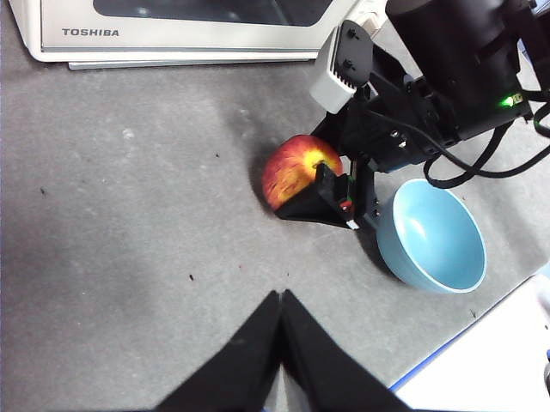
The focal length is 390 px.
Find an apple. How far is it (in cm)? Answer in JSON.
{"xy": [290, 167], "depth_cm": 33.2}
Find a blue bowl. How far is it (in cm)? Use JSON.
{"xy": [428, 236], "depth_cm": 44.3}
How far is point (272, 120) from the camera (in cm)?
43.1
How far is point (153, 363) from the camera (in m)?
0.27
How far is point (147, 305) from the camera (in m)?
0.29
